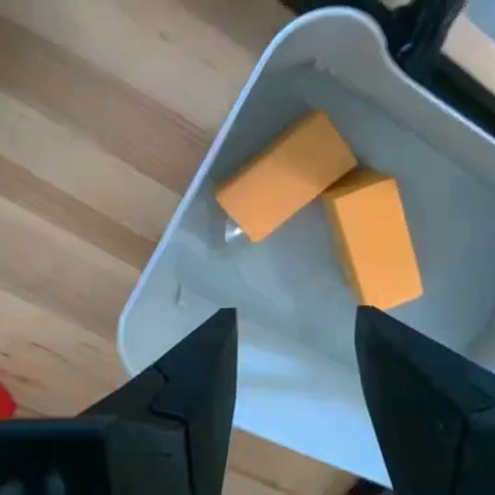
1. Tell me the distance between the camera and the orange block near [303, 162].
203 millimetres
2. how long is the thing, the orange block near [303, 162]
61 millimetres
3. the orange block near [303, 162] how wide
31 millimetres
